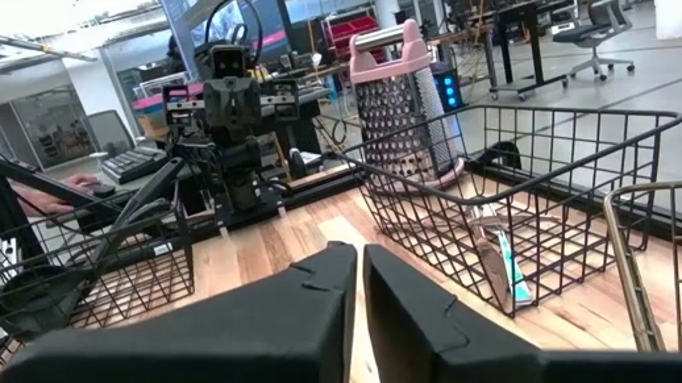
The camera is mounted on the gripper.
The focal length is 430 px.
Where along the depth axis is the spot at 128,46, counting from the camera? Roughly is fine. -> Approx. 4596 mm.
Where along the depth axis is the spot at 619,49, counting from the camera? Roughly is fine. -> Approx. 5604 mm.
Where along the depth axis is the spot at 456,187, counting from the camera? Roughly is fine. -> Approx. 677 mm.
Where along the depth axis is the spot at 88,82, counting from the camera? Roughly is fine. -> Approx. 4512 mm.
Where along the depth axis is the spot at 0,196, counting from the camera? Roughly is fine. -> Approx. 638 mm.
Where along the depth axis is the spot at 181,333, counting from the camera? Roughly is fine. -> Approx. 48 mm.
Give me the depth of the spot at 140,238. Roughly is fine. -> Approx. 716 mm.
